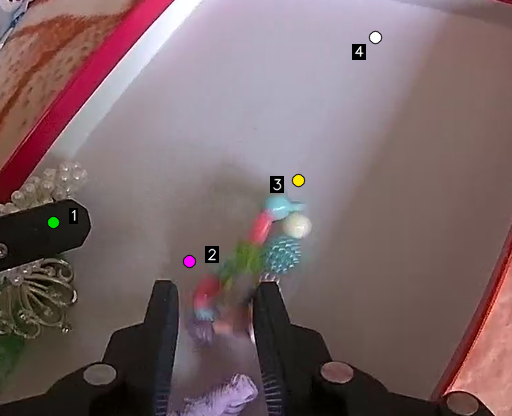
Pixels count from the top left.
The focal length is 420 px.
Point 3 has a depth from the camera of 16.1 centimeters.
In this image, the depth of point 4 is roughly 17.9 centimeters.
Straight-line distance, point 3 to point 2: 5.2 centimeters.
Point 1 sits 14.7 centimeters from the camera.
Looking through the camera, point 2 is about 16.2 centimeters away.
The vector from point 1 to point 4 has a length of 16.0 centimeters.
